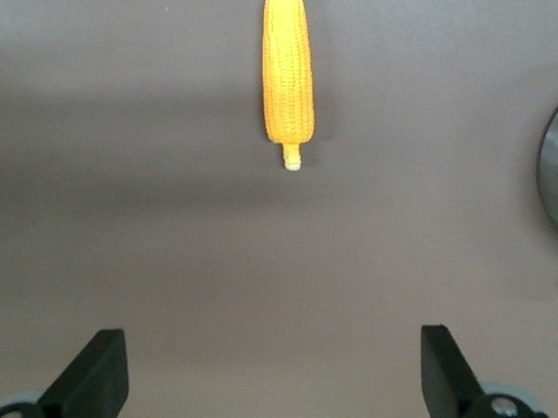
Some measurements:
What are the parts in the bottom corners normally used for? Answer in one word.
Gripping
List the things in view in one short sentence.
There is a yellow ear of corn, part of a rounded grey object, and two dark gripper fingers on a plain grey surface.
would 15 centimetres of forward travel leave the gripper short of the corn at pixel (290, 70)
yes
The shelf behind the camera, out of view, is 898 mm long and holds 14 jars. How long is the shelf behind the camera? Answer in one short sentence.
The shelf is 898 mm long.
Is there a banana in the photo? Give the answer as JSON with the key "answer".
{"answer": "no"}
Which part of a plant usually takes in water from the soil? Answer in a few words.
The roots
